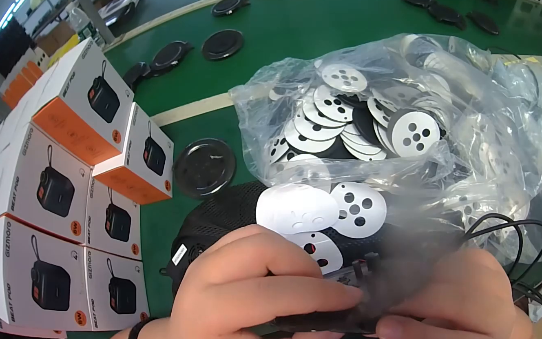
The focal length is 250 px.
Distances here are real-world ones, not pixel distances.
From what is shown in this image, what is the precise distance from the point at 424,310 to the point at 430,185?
0.498ft

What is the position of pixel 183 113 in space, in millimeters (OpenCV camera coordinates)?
(-154, -96, 414)

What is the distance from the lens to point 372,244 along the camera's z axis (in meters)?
0.22

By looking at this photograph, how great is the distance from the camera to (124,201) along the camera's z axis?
32.0 cm

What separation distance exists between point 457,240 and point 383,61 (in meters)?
0.26

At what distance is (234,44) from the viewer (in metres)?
0.47

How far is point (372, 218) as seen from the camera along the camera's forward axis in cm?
22.0

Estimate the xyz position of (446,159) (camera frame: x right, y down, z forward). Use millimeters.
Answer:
(165, -9, 195)

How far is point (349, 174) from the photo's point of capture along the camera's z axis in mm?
247

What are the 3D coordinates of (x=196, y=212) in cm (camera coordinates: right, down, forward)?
(-9.8, 5.6, 31.6)

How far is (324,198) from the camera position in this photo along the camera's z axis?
23.5 centimetres

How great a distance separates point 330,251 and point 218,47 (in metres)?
0.45

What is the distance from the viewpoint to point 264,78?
0.37 m

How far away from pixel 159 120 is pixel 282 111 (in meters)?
0.26

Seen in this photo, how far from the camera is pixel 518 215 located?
19.8cm

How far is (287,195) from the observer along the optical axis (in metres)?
0.25

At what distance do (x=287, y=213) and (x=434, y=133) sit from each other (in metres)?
0.20

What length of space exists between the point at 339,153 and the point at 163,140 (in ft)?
0.84
